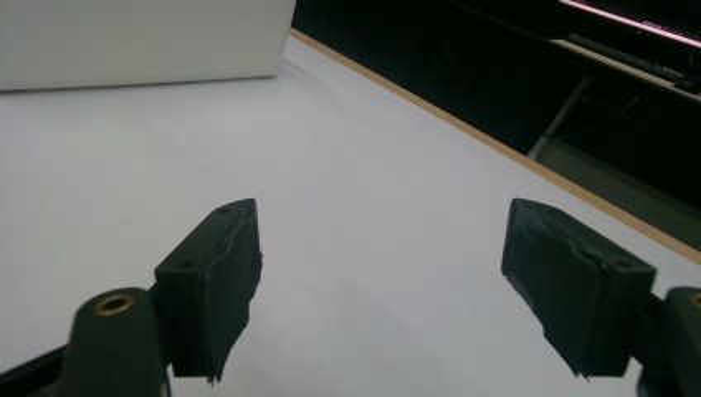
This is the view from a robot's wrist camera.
depth reading for the surface at <318, 167> - 29.7 cm.
real distance the surface at <391, 50> to the surface at <47, 100> - 147.6 cm.
the surface at <597, 200> distance from lens - 45.6 cm.
